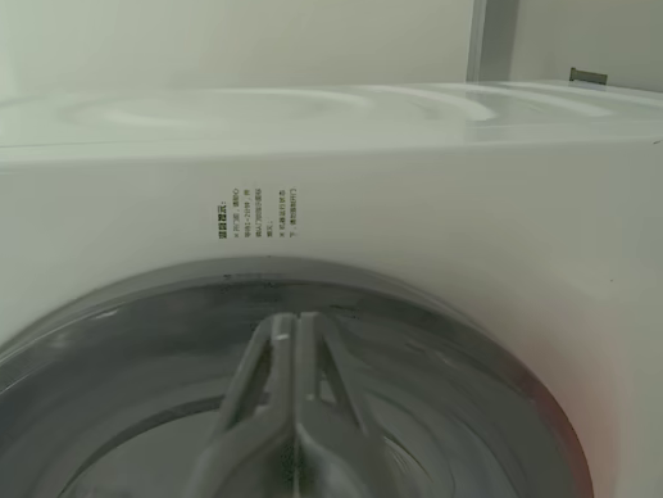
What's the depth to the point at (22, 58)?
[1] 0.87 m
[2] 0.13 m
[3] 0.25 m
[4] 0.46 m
[1] 0.87 m
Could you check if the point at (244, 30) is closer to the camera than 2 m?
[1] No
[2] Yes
[2] Yes
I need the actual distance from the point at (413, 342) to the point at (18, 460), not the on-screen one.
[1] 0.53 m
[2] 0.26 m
[2] 0.26 m
